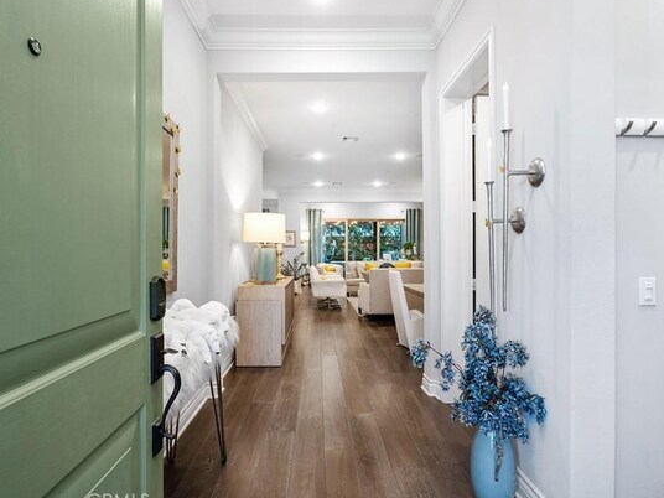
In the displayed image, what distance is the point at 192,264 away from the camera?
2506 mm

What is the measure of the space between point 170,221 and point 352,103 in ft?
9.10

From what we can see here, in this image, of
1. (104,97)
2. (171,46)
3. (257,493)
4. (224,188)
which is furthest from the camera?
(224,188)

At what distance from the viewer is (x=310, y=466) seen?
186 cm

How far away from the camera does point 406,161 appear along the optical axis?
272 inches

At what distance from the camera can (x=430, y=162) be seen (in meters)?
2.84

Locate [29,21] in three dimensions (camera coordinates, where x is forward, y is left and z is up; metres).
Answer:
(0.49, 0.44, 0.33)

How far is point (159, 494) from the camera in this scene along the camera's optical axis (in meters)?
0.88

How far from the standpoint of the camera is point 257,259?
3.60 meters

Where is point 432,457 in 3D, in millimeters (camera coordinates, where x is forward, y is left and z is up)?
(1970, -555, -1158)

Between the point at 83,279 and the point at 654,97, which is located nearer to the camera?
the point at 83,279

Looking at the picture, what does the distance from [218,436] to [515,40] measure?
8.50ft

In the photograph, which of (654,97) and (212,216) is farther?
(212,216)

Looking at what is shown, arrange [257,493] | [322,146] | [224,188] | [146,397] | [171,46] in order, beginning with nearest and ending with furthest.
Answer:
[146,397] < [257,493] < [171,46] < [224,188] < [322,146]

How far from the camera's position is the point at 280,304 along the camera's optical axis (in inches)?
134

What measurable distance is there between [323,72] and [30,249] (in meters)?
2.75

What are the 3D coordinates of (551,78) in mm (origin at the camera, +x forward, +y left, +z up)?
(1458, -890, 692)

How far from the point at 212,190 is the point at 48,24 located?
2.40m

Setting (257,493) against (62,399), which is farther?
(257,493)

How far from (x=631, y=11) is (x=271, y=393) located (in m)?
3.01

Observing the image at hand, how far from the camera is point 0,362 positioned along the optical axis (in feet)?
1.45

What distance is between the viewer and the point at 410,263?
763cm

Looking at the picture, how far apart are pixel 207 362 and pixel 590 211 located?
1.64 m
